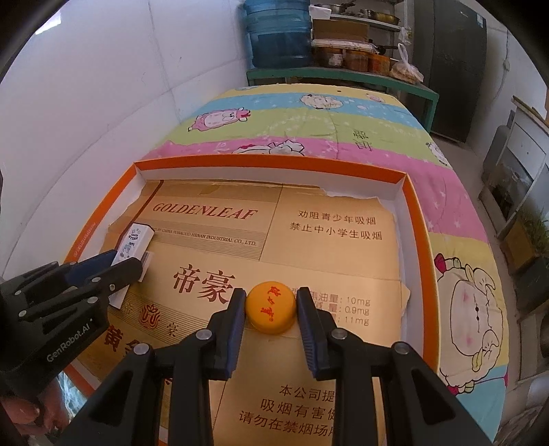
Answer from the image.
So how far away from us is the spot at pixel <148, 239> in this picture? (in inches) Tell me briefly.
From the viewpoint of this photo, the spot at pixel <148, 239> is 6.4 inches away.

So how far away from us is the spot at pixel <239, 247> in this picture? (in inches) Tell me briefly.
From the viewpoint of this photo, the spot at pixel <239, 247> is 6.1 inches away.

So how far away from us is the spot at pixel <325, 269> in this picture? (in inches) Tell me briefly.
From the viewpoint of this photo, the spot at pixel <325, 269> is 5.4 inches away.

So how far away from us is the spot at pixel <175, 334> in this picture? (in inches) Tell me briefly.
From the viewpoint of this photo, the spot at pixel <175, 334> is 4.8 inches away.

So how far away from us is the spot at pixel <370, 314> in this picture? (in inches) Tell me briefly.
From the viewpoint of this photo, the spot at pixel <370, 314> is 4.6 inches away.

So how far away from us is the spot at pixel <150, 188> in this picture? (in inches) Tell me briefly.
From the viewpoint of this photo, the spot at pixel <150, 188> is 8.8 inches away.

